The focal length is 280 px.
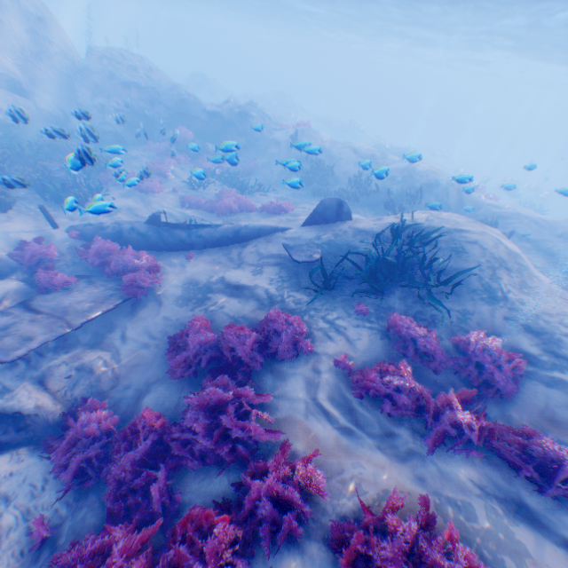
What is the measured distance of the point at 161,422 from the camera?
5.28m

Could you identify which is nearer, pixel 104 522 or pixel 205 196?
pixel 104 522

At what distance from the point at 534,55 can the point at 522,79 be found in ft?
78.9

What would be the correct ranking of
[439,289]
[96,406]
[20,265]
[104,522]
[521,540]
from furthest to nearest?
[20,265] → [439,289] → [96,406] → [104,522] → [521,540]

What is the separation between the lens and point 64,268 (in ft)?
29.6

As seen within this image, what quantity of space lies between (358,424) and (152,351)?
5.05 m

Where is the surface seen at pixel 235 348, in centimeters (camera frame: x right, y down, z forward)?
(-103, 137, 605)

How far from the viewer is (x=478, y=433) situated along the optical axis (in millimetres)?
4887

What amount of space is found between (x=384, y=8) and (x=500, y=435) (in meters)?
36.2

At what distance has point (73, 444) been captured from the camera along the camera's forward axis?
5.25 meters

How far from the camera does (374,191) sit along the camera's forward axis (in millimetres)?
16281

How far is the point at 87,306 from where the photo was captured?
7.13m

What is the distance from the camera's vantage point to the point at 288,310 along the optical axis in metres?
7.07

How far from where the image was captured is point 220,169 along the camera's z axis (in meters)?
19.3

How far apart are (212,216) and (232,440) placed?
10.8 m

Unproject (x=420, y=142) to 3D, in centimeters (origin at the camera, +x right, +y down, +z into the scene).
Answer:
(2830, -2941, 5900)

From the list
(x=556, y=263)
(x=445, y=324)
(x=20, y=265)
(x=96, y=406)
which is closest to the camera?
(x=96, y=406)

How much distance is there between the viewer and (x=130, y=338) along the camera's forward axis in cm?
742

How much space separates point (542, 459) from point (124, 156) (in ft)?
68.6

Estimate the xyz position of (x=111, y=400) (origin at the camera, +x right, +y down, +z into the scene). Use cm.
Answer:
(-379, 256, 624)

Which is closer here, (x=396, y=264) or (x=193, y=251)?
(x=396, y=264)

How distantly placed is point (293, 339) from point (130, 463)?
3.44 m

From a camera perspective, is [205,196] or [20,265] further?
[205,196]
